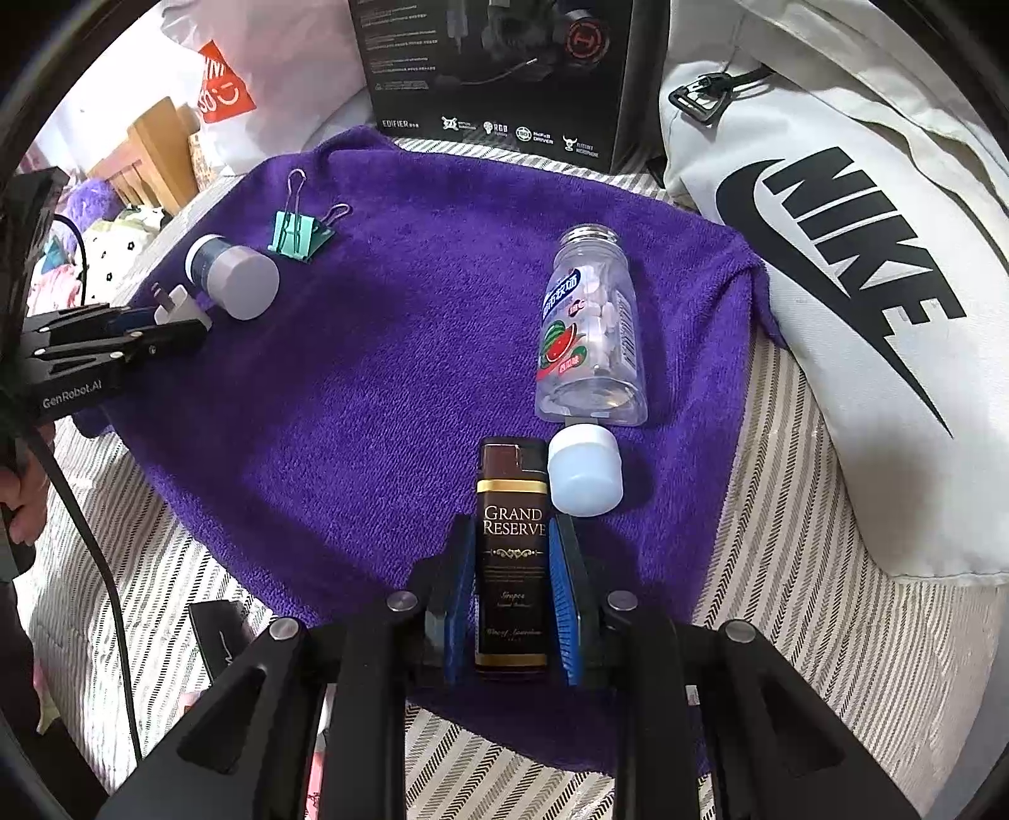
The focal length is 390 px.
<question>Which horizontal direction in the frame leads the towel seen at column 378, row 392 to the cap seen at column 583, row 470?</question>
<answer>right</answer>
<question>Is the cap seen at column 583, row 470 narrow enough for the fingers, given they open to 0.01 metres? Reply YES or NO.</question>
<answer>NO</answer>
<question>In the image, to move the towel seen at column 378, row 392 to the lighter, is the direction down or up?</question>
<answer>down</answer>
